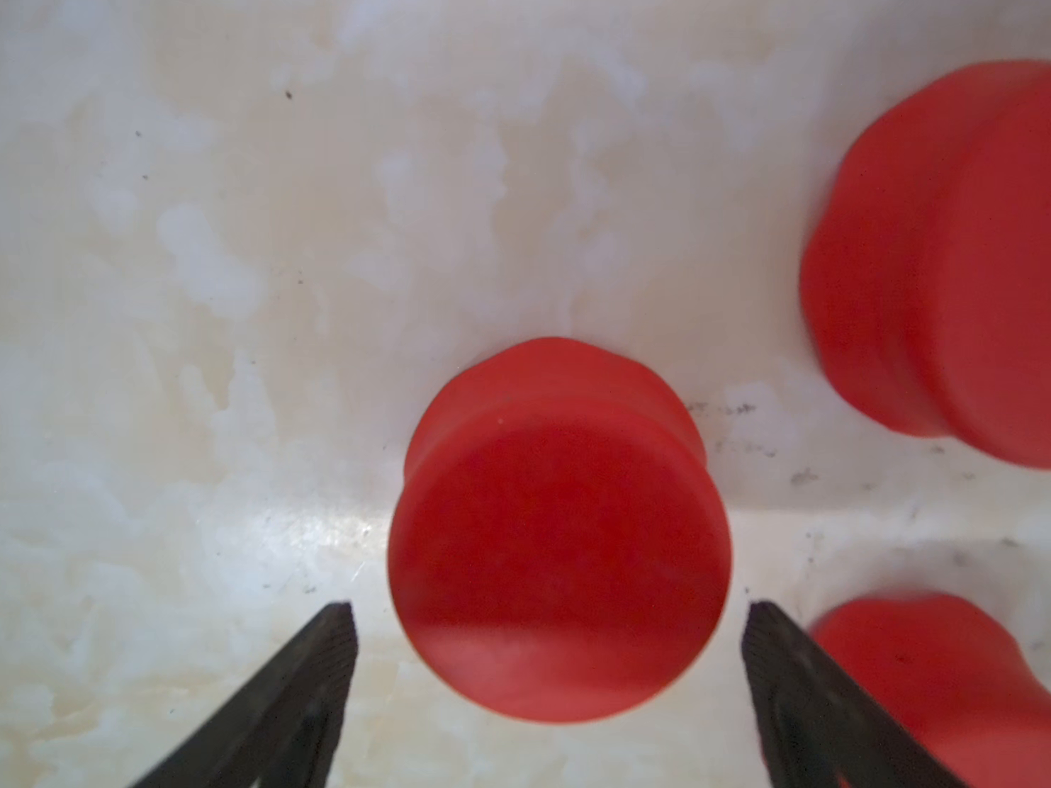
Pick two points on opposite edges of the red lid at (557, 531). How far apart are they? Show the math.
True size ≈ 6.1 cm
Endpoints: (401, 497), (729, 569)
Size in pixels = √((729 − 401)² + (569 − 497)²) = 336 px
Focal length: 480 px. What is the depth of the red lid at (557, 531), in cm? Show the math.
Depth = focal length × true size / size in pixels = 480 × 6.1 / 336 = 8.7 cm
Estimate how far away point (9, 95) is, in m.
0.095
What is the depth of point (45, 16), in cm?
9.2
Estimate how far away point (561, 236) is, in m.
0.103
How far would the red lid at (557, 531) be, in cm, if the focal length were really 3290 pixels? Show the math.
Depth = focal length × true size / size in pixels = 3290 × 6.1 / 336 = 59.7 cm
